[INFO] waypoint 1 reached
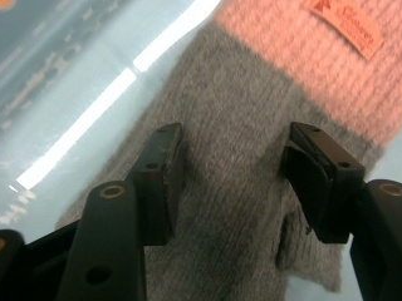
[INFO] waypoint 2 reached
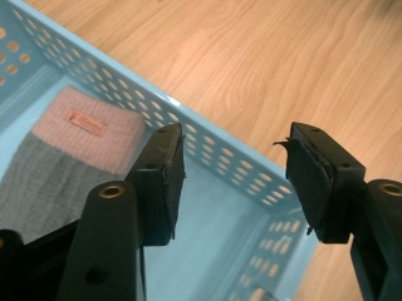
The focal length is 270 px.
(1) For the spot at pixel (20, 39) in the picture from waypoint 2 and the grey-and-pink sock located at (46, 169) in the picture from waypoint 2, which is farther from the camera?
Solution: The spot at pixel (20, 39) in the picture from waypoint 2.
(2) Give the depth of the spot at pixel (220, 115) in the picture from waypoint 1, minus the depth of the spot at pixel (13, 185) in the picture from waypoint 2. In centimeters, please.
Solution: -11.7 cm.
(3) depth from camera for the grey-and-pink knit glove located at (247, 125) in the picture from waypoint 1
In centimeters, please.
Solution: 9.6 cm.
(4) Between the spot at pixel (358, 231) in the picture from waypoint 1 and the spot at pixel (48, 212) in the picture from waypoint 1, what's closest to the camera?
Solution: The spot at pixel (358, 231) in the picture from waypoint 1.
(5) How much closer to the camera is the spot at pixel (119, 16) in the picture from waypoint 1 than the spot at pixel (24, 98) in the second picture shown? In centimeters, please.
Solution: 14.2 cm.
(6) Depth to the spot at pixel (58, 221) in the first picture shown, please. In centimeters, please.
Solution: 12.7 cm.
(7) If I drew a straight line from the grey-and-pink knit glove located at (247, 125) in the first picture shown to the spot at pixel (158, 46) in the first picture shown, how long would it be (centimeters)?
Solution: 6.6 cm.
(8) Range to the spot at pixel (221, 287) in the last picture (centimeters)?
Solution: 21.9 cm.
